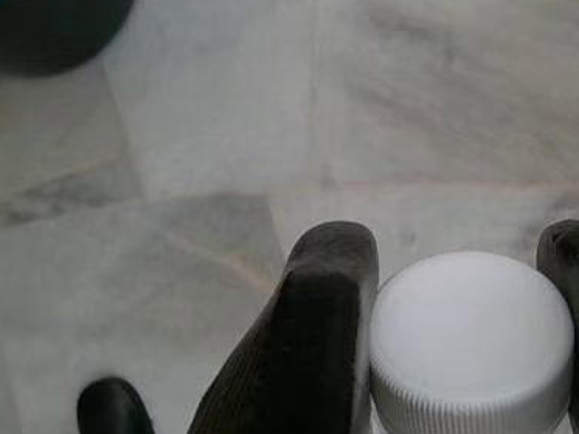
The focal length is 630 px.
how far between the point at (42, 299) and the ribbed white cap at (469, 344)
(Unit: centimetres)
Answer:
70.1 cm
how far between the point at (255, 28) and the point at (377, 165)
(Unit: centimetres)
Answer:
20.0 cm
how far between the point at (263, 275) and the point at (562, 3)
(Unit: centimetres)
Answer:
42.8 cm
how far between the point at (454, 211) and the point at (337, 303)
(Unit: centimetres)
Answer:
58.9 cm
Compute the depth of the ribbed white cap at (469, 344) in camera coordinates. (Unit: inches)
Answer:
3.0 in
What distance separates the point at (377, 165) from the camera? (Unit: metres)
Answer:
0.651 m
